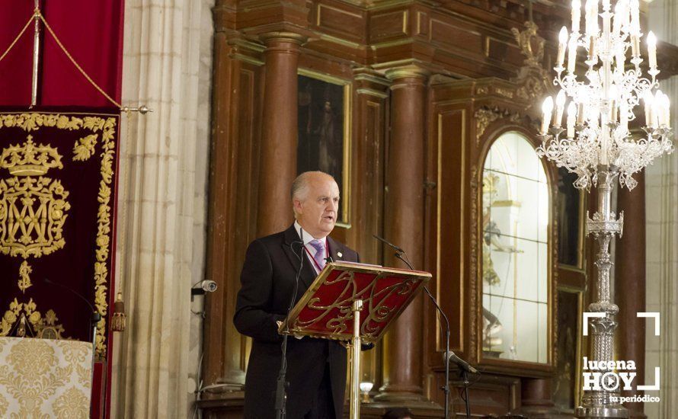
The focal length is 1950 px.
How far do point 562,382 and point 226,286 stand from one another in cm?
477

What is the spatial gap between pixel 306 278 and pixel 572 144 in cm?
665

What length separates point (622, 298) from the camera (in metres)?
17.3

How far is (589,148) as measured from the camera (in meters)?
13.9

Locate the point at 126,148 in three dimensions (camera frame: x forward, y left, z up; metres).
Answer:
(11.20, 1.22, 0.35)

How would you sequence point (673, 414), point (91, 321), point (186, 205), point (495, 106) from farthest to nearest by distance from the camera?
1. point (673, 414)
2. point (495, 106)
3. point (186, 205)
4. point (91, 321)

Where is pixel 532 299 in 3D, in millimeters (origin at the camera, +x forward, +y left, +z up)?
(14850, -1475, -687)

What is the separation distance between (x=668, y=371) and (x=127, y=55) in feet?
24.5

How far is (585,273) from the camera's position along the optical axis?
16692 millimetres

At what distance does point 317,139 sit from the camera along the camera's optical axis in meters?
13.6

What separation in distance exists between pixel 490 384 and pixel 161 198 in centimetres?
445

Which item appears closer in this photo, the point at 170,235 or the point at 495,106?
the point at 170,235

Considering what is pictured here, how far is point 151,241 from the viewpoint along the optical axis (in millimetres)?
11406

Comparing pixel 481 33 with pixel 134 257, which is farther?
pixel 481 33

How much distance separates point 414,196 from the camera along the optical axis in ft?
46.0

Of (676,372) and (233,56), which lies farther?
(676,372)

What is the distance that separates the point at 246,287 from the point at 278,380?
0.87 meters

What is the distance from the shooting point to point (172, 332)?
1173 cm

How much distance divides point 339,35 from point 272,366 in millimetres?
6556

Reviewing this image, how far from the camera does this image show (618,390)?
16.4 metres

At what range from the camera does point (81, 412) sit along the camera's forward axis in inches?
380

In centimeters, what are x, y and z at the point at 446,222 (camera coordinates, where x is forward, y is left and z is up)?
(1422, -78, -9)

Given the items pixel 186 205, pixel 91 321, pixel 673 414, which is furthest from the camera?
pixel 673 414
